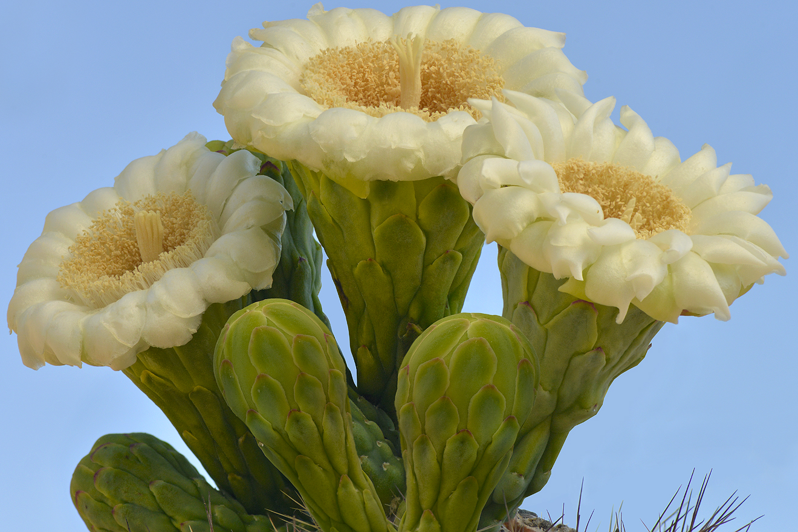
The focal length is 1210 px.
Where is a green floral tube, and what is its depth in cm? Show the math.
Position in the image: (564, 370)
Endpoints: (502, 519), (576, 298)
Size in the image = sqrt((576 - 502)^2 + (519 - 298)^2) = 233 px
True size: about 5.9 cm
Distance = focal length * true size / size in the image = 1210 * 5.9 / 233 = 30.6 cm
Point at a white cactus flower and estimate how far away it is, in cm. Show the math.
Position in the image: (615, 208)
Endpoints: (463, 141), (782, 272)
Size in the image = sqrt((782 - 463)^2 + (272 - 141)^2) = 345 px
True size: about 8.0 cm
Distance = focal length * true size / size in the image = 1210 * 8.0 / 345 = 28.1 cm
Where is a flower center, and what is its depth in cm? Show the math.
Position in the image: (403, 77)
Endpoints: (302, 77), (503, 80)
Size in the image = sqrt((503 - 302)^2 + (80 - 77)^2) = 201 px
True size: about 5.7 cm
Distance = focal length * true size / size in the image = 1210 * 5.7 / 201 = 34.3 cm
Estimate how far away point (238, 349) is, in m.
0.286
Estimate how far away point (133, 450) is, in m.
0.357
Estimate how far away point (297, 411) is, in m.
0.290
